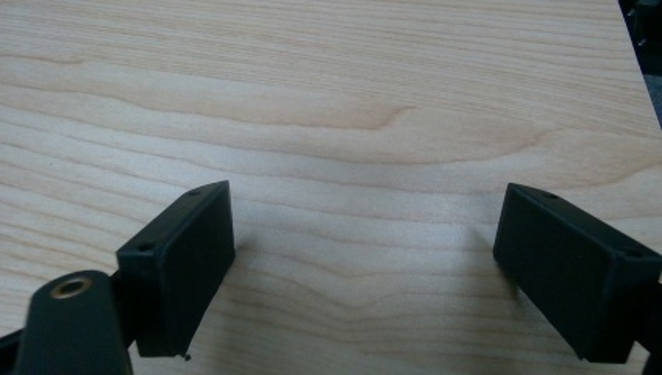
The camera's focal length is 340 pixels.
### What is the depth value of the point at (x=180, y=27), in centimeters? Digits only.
16.4

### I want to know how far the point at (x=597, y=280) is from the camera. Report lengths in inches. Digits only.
2.6

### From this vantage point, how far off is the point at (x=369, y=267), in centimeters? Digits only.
12.5

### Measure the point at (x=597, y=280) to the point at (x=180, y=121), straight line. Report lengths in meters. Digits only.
0.151

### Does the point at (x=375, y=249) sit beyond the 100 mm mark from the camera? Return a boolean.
True

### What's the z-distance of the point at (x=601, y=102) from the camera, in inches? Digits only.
5.8

